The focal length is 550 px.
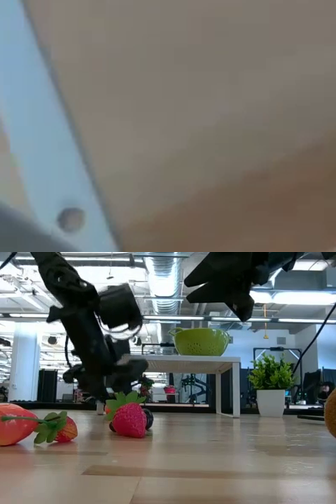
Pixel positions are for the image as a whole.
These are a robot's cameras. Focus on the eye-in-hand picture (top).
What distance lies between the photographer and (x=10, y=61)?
0.529 ft

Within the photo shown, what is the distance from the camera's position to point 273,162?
0.135 meters

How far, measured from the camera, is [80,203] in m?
0.139

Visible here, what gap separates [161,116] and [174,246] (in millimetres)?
34

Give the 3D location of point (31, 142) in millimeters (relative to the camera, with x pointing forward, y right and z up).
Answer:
(150, -33, -5)

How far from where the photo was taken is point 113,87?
154mm

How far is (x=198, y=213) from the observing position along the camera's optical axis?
13.4 centimetres

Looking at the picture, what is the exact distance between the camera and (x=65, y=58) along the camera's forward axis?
160 millimetres

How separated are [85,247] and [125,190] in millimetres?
17

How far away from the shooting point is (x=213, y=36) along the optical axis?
15.4cm

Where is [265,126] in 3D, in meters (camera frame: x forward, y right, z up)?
(0.140, 0.025, 0.000)

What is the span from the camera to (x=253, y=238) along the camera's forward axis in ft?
0.421

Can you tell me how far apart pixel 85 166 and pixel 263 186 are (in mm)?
44

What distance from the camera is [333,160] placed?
0.433 feet

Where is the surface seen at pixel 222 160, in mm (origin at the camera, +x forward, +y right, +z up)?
(138, 14, -9)

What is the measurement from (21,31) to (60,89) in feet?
0.068
